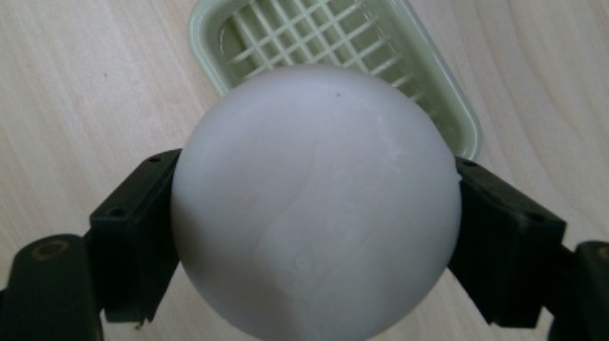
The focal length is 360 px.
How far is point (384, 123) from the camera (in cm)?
7.0
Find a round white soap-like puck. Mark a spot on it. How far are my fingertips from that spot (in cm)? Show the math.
Where the fingertips would meet: pixel (298, 165), depth: about 11.2 cm
Round white soap-like puck: pixel (317, 196), depth: about 6.8 cm
Ahead = object depth - fingertip depth = 6.8 - 11.2 = -4.4 cm
Right of the fingertips: about 0.0 cm
Down from the fingertips: about 0.3 cm
Distance = sqrt(ahead^2 + right^2 + down^2) = sqrt((-4.4)^2 + 0.0^2 + 0.3^2) = 4.4 cm
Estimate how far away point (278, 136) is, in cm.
6.9
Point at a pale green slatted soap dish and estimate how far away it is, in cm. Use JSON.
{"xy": [311, 7], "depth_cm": 15.3}
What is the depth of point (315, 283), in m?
0.069
